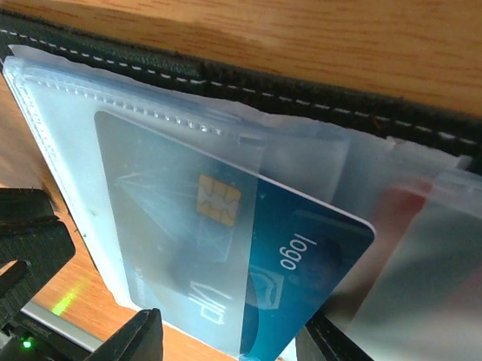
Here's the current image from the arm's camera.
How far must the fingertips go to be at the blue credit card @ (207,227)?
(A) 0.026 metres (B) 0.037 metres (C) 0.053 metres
B

